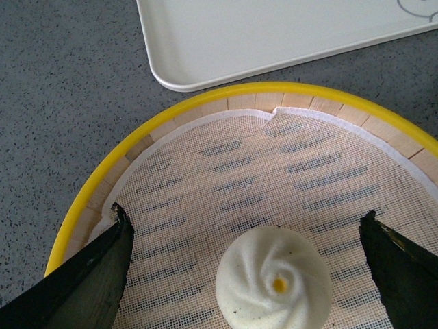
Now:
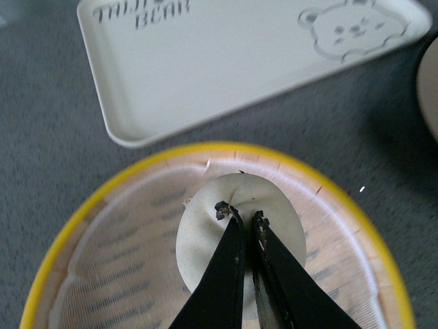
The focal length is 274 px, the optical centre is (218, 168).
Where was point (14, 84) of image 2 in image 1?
[49, 14]
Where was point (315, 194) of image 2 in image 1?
[407, 159]
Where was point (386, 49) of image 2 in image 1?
out of view
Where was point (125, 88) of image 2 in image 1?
[172, 28]
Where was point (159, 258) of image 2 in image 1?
[206, 214]
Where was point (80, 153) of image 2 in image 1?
[117, 93]
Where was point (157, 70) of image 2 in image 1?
[208, 13]
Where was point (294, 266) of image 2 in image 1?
on the gripper
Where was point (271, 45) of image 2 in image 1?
out of view
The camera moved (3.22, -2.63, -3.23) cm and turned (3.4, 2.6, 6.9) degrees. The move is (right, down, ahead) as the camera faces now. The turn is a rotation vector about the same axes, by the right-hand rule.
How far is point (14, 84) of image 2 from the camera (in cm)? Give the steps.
Same point in image 1: (49, 14)
Lens distortion: small
Corrected for the turn = (49, 14) rotated by (-3.4, -2.6, -6.9) degrees = (20, 52)
Parallax in y = 52 − 84 = -32 px
Pixels from centre = 52 − 168 = -116 px
Depth = (focal length × move down − pixels from centre × move ahead) ÷ parallax = (274 × (-2.63) − (-116) × (-3.23)) ÷ (-32) = (-720.62 − 374.68) ÷ (-32) = -1095.3 ÷ (-32) = 34.2 cm
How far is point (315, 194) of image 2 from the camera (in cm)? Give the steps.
Same point in image 1: (407, 159)
Lens distortion: small
Corrected for the turn = (407, 159) rotated by (-3.4, -2.6, -6.9) degrees = (387, 154)
Parallax in x = 387 − 315 = 72 px
Pixels from centre = 387 − 218 = 169 px
Depth = (focal length × move right − pixels from centre × move ahead) ÷ parallax = (274 × 3.22 − 169 × (-3.23)) ÷ 72 = (882.28 − (-545.87)) ÷ 72 = 1428.15 ÷ 72 = 19.8 cm
